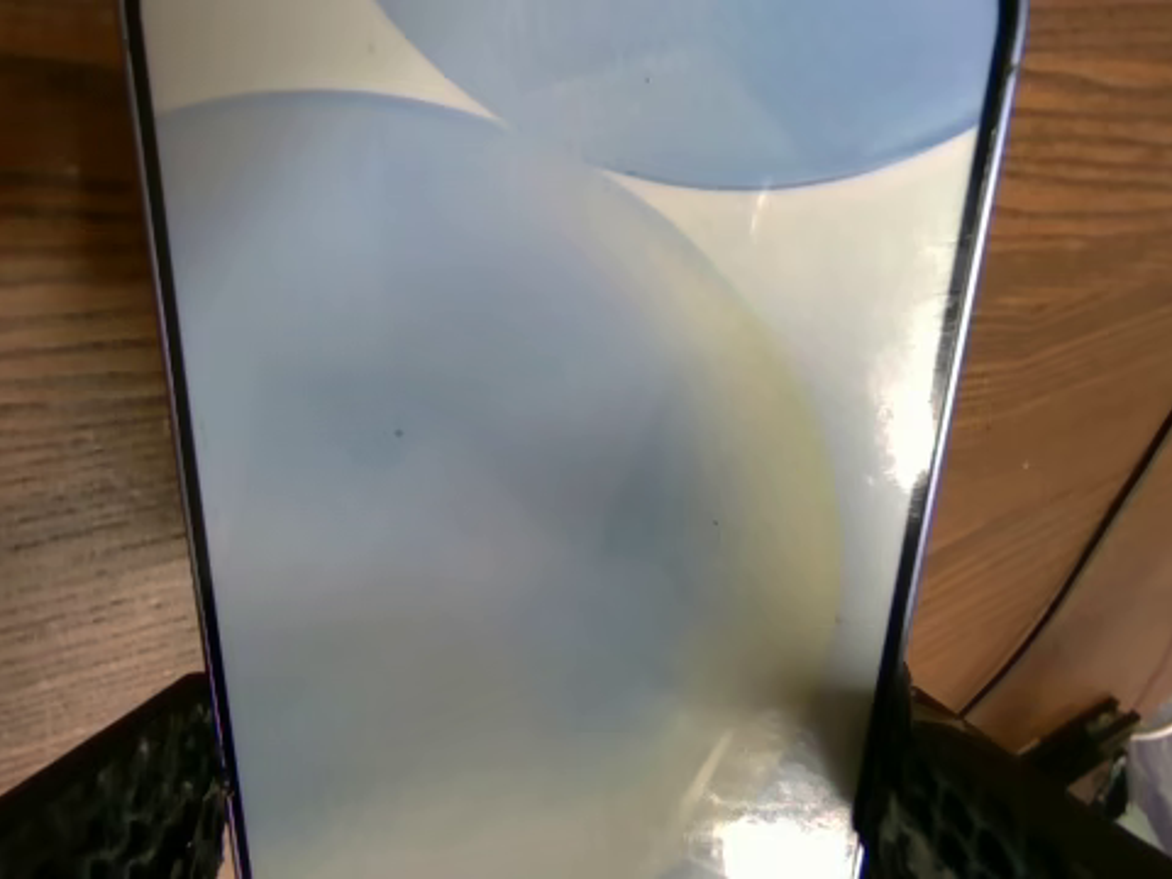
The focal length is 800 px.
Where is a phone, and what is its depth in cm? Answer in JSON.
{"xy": [570, 233], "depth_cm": 6.8}
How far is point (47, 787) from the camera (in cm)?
6.5
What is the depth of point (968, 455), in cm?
27.8
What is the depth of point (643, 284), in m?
0.07
